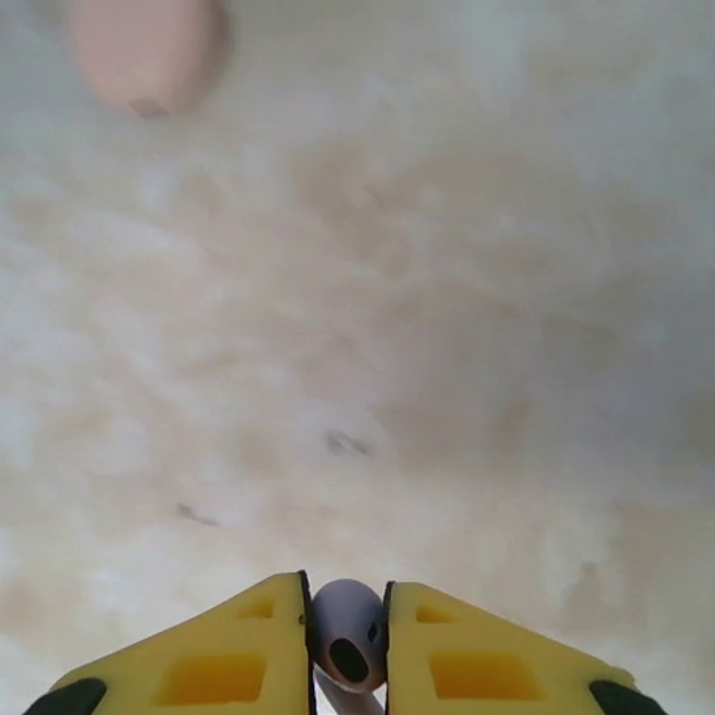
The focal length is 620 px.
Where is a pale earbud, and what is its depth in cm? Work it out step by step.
Pixel: (349, 621)
Edges: (349, 579), (349, 690)
Span in pixels = 690 − 579 = 111 px
Real span ≈ 1.4 cm
Distance = focal length × real span ÷ span in pixels = 620 × 1.4 ÷ 111 = 7.8 cm
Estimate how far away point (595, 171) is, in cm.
16.2
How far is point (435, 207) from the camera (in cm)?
17.4
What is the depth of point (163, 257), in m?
0.198
